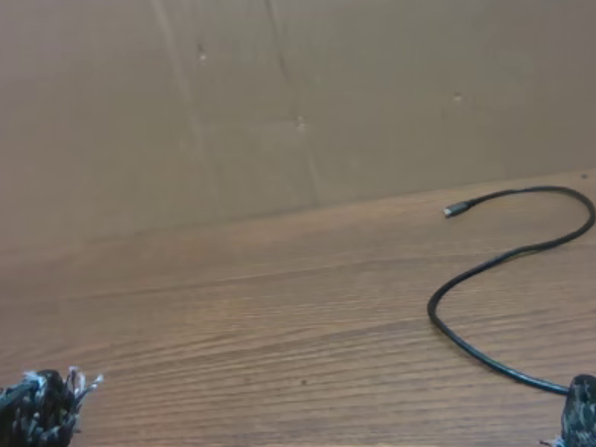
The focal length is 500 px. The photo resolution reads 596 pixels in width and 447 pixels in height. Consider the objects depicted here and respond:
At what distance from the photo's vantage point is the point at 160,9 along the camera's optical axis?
59.9 centimetres

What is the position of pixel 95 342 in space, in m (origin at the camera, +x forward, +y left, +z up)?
(0.504, 0.201, -0.118)

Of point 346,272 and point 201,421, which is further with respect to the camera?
point 346,272

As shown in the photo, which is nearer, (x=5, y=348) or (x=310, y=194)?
(x=5, y=348)

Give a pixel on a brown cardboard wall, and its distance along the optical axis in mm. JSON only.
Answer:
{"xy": [301, 67], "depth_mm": 589}

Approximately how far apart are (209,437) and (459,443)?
170mm

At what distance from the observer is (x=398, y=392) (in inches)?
13.25

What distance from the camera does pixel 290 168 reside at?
650 mm

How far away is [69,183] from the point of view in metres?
0.75

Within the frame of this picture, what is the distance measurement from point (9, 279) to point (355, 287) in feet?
1.74

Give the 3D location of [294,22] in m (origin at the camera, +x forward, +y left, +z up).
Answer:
(0.568, 0.003, 0.232)

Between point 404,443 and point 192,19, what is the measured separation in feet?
1.69

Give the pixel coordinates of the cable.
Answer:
[435,311]

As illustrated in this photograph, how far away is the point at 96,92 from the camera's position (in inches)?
26.32

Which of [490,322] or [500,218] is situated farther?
[500,218]

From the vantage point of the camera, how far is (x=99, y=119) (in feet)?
2.25

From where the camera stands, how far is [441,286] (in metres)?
0.43

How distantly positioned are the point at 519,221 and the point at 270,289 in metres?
0.26

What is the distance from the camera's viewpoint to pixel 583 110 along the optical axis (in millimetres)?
534
